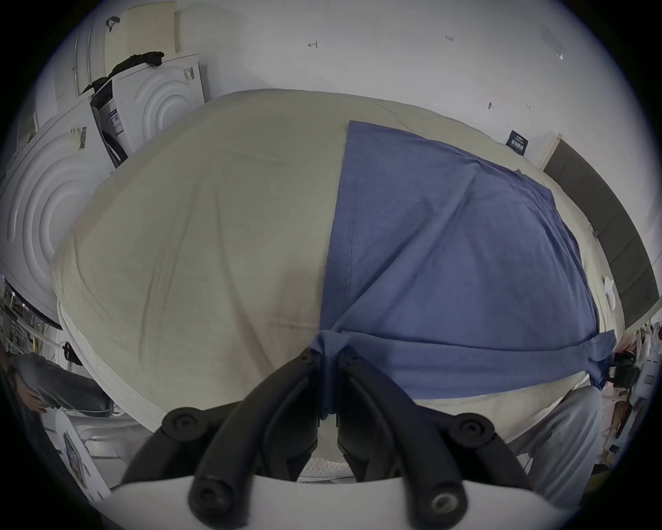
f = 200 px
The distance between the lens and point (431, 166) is 0.27 m.
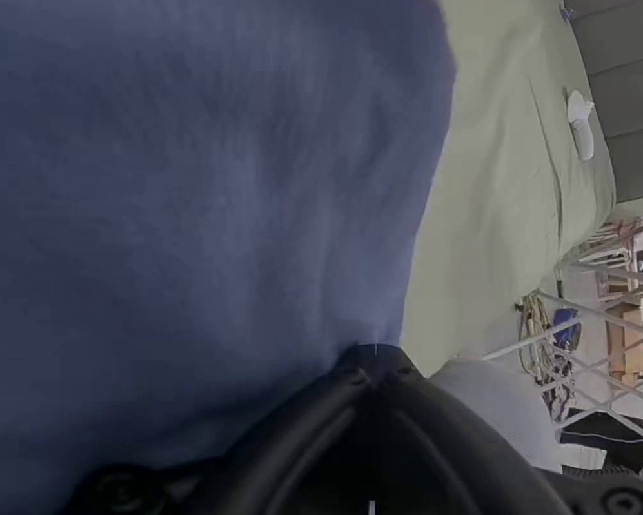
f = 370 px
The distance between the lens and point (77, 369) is 0.08 m.
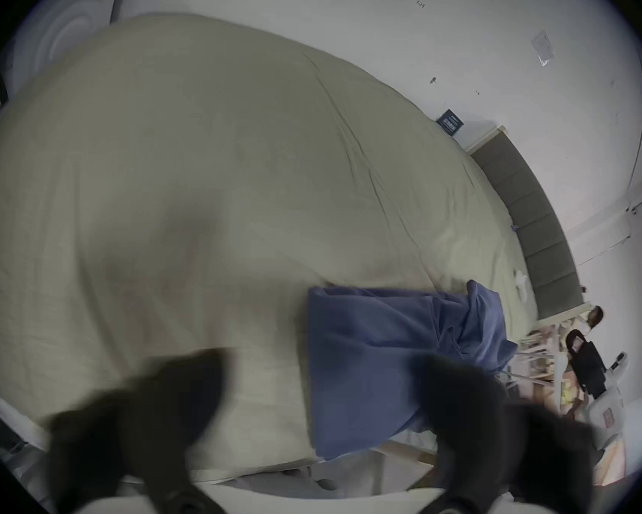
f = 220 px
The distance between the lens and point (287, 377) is 0.13 m.
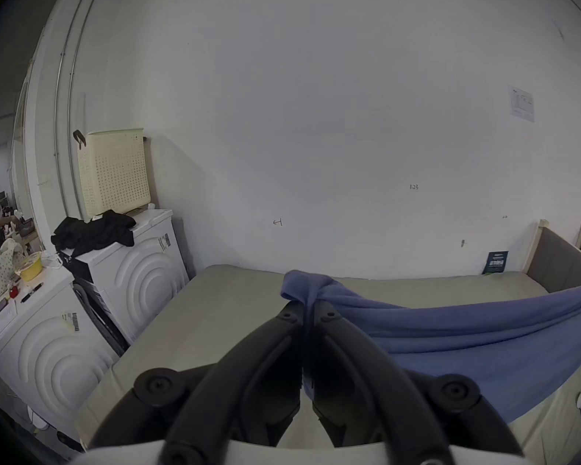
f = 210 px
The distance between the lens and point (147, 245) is 0.88 m.
